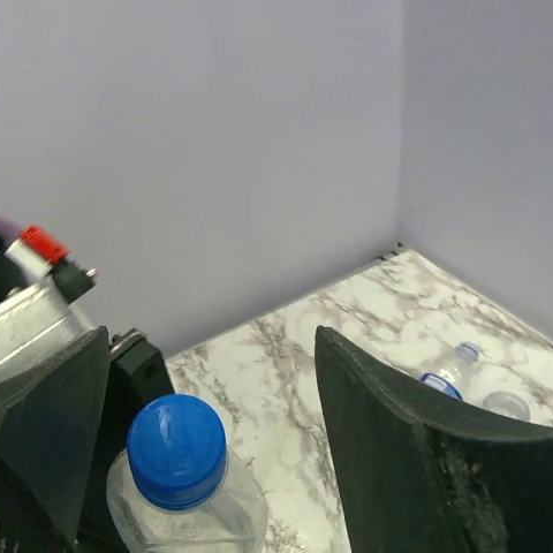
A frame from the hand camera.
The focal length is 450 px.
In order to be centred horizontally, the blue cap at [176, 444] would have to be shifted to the right.
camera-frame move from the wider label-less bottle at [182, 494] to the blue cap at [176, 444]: 2 millimeters to the left, 14 millimeters up and 4 millimeters forward
